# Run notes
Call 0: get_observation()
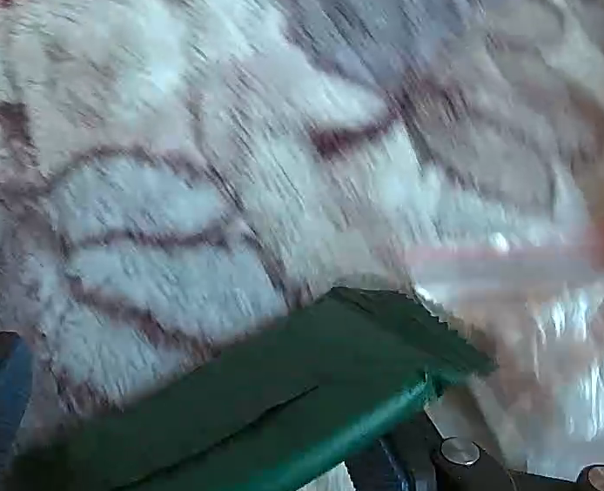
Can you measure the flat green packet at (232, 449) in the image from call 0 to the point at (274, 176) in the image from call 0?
about 2.9 inches
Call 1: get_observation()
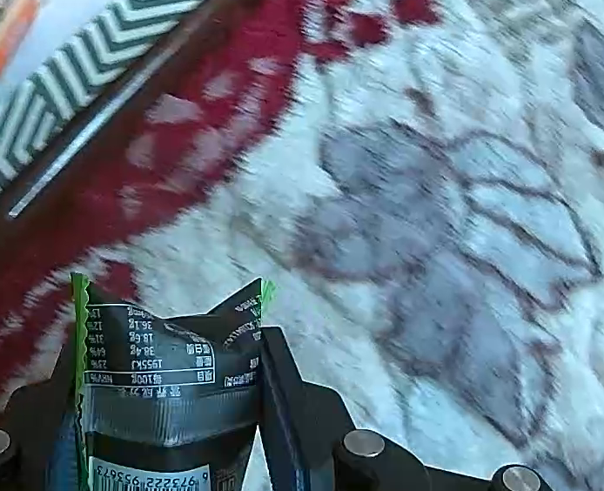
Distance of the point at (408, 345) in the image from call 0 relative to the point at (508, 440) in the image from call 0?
about 1.8 inches
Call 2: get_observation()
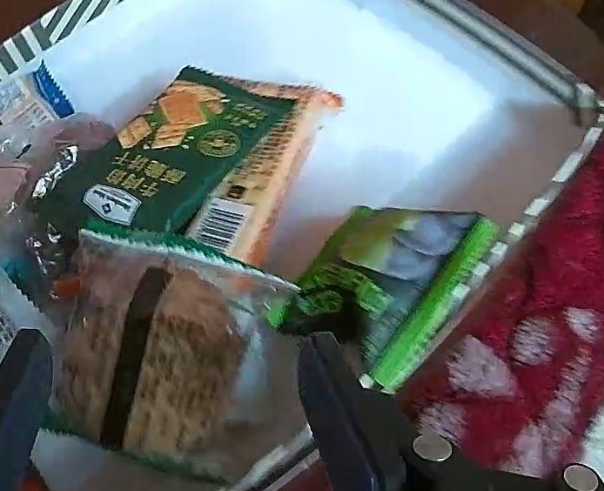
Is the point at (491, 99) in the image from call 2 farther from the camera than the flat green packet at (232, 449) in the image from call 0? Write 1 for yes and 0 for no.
1
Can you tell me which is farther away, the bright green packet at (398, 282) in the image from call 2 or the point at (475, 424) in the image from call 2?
the point at (475, 424) in the image from call 2
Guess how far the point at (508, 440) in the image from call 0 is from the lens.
about 4.8 inches
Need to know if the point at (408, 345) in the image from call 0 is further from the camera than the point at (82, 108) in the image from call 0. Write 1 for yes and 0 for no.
0
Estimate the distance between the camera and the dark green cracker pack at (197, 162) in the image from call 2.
about 6.9 inches
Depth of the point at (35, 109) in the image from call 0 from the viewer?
about 5.6 inches
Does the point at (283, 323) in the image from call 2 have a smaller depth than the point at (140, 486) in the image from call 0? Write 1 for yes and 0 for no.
0
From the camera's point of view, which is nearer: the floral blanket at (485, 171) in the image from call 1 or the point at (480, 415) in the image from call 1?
the point at (480, 415) in the image from call 1
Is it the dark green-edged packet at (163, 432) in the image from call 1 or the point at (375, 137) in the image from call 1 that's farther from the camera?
the point at (375, 137) in the image from call 1
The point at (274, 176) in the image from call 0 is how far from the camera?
about 5.5 inches
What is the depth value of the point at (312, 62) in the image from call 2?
about 9.7 inches
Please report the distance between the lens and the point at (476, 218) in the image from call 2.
about 6.5 inches
